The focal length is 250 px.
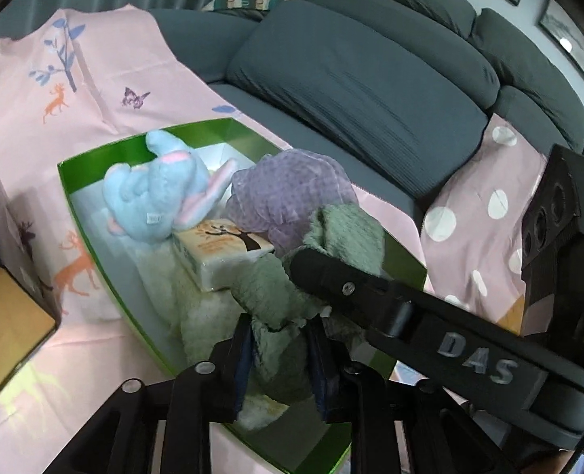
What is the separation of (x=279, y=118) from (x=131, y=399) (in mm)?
578

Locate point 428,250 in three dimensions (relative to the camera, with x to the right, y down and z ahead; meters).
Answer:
(0.254, 0.020, 0.413)

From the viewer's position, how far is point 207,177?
0.174 meters

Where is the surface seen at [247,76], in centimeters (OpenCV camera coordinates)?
(-11.0, -42.5, 54.8)

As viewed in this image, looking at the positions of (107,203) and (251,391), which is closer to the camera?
(251,391)

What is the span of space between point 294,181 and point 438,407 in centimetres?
12.5

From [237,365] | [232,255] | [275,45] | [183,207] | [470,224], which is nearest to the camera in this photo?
[237,365]

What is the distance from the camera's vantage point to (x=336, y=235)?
112 mm

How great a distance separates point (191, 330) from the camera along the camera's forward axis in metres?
0.120

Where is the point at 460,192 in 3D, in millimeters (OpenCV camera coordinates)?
(338, -96, 412)

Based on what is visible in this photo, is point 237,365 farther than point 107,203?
No

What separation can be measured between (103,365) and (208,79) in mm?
724

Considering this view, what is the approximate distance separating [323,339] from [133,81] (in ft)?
1.676

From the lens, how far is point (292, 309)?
98mm

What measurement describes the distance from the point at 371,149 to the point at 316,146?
0.123 meters

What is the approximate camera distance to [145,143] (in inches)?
7.52

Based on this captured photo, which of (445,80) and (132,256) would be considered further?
(445,80)

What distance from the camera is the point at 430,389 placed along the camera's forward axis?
0.059 meters

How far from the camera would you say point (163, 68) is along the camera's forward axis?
372 millimetres

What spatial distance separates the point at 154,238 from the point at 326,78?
51.8 centimetres

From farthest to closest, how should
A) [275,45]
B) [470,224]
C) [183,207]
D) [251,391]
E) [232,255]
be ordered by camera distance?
[275,45]
[470,224]
[183,207]
[232,255]
[251,391]

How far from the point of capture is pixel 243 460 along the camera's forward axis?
113 millimetres

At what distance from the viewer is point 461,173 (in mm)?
430
